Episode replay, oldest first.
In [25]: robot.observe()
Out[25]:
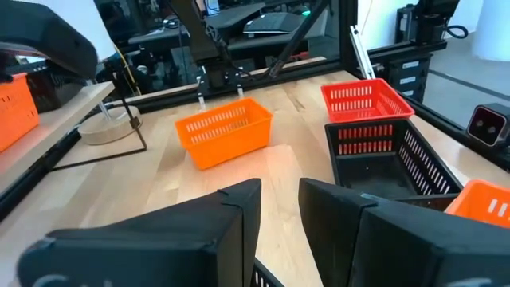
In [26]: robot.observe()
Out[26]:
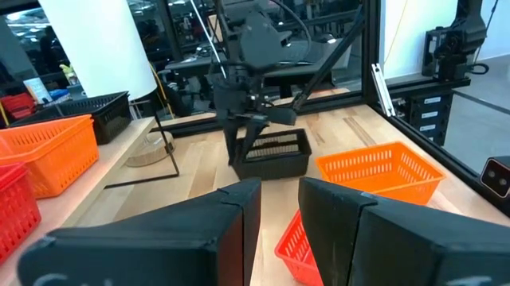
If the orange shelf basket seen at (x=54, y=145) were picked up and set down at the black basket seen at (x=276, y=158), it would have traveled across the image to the right.
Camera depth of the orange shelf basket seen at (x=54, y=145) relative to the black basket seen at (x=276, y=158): closer.
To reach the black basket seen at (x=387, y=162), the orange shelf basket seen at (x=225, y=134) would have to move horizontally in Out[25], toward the right.
